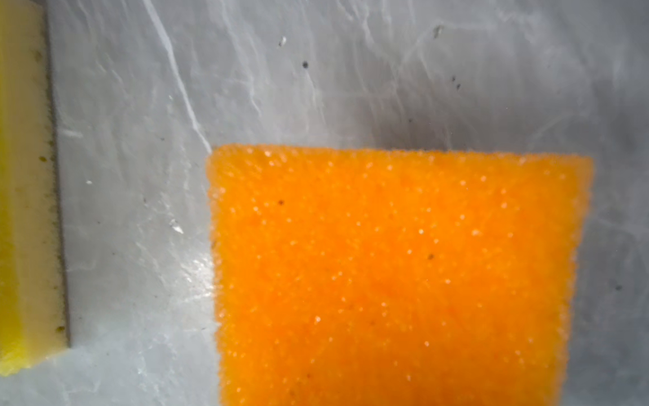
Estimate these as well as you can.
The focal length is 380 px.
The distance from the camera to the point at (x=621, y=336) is 10.5 cm.
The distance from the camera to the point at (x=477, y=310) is 6.5 cm.
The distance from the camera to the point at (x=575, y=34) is 10.8 cm.
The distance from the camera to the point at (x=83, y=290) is 15.7 cm.
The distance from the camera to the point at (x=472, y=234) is 6.6 cm.
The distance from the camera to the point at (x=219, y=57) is 13.9 cm.
